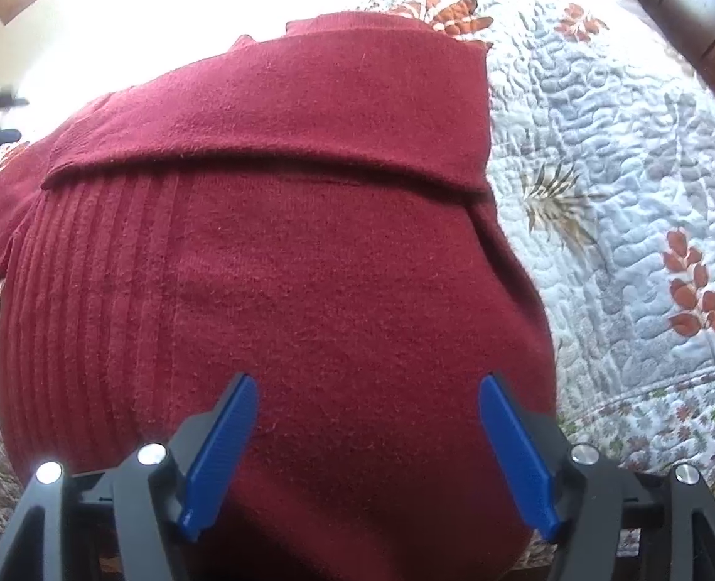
(1) Estimate depth: the spot at pixel (x=319, y=138). Measure in mm. No need to be exact.
Solution: 238 mm from the camera.
(2) What is the depth value of the spot at pixel (x=501, y=116)? Measure in mm. No need to be exact.
Solution: The spot at pixel (x=501, y=116) sits about 333 mm away.
(3) From the camera's point of view, is the spot at pixel (x=312, y=58) more than 400 mm away? Return a boolean.
Solution: false
